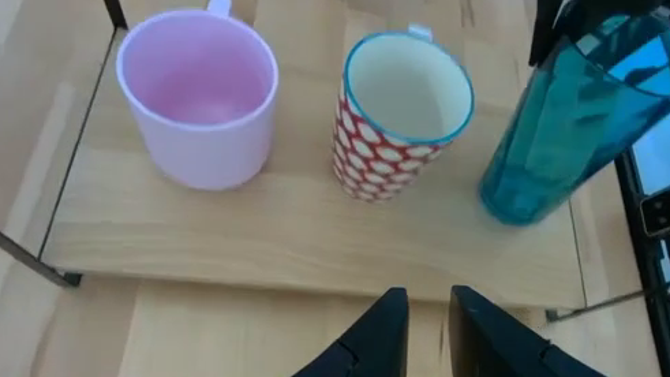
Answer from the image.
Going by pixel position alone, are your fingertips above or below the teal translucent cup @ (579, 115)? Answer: below
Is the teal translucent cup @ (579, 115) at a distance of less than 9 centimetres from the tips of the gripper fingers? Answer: no
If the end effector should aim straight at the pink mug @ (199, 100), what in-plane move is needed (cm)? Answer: left by 14.8 centimetres, then up by 3.4 centimetres
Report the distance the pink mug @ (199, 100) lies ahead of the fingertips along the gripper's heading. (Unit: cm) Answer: 23.5 centimetres
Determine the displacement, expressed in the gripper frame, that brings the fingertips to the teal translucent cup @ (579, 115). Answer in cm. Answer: right by 10.6 centimetres, then up by 2.9 centimetres, then forward by 18.0 centimetres
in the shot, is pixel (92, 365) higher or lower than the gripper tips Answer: lower
